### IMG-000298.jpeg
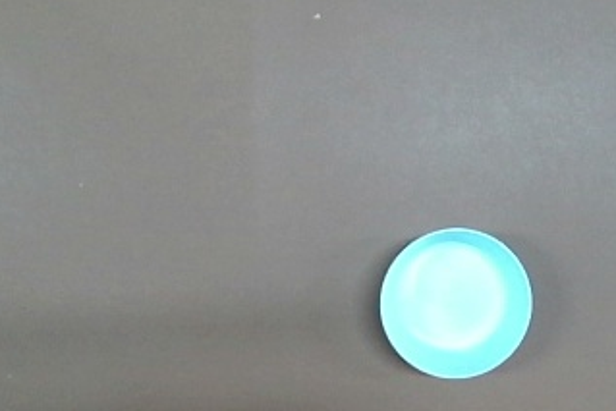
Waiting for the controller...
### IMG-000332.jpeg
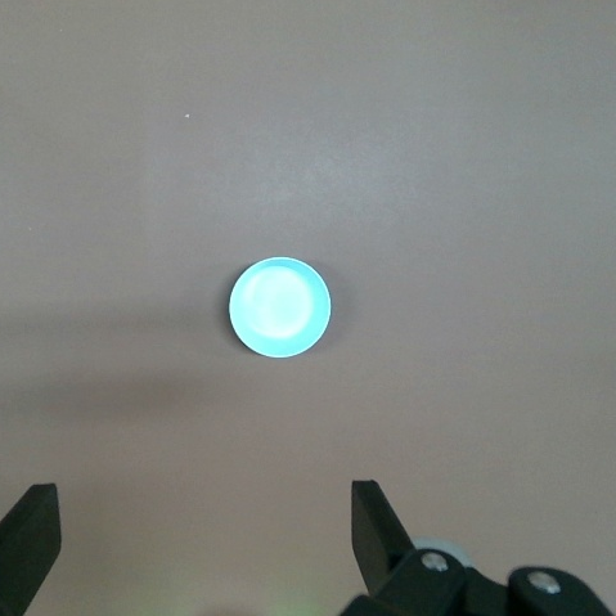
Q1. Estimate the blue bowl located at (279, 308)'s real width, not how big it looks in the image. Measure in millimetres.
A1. 125

